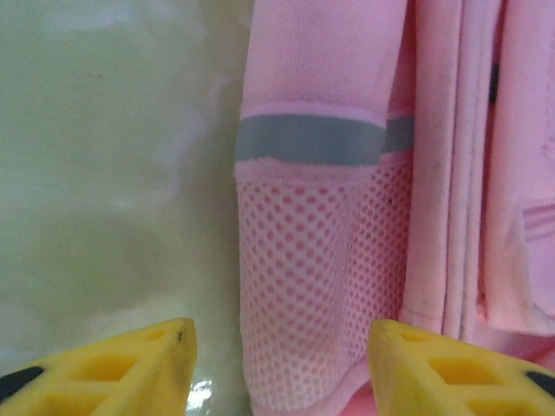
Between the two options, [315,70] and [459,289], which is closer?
[315,70]

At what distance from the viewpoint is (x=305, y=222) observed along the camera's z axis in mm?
81

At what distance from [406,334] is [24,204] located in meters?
0.10

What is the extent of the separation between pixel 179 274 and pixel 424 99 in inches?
3.53

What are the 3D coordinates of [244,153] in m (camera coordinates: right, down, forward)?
(-0.008, -0.013, 0.082)

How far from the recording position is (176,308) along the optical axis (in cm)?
10.9

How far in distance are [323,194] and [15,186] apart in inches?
2.88

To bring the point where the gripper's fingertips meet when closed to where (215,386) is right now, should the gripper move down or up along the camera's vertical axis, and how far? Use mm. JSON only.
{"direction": "down", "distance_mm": 35}

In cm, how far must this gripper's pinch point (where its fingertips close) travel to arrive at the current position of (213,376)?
4.7

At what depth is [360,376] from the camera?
11.4cm

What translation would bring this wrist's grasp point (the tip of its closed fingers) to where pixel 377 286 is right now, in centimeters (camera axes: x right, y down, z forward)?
(3.2, -0.4, 1.7)

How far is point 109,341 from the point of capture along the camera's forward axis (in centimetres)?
7.6

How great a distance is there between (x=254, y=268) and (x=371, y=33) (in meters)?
0.06

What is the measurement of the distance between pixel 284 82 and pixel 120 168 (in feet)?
0.17

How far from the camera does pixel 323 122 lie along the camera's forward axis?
0.08 metres

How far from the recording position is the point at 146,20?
3.55 inches

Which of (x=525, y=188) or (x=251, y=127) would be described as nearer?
(x=251, y=127)

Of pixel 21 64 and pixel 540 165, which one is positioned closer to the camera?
pixel 21 64

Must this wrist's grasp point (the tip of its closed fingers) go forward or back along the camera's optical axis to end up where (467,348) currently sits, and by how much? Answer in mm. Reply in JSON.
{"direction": "back", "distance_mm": 23}

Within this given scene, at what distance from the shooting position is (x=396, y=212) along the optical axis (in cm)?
11.0

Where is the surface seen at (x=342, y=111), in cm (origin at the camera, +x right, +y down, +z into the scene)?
(1.5, -2.2, 7.7)

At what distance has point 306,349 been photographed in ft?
0.29

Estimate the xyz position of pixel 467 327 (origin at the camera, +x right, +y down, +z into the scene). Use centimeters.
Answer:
(5.9, 3.7, 10.5)

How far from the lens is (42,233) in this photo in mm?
85

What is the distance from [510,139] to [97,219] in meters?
0.12
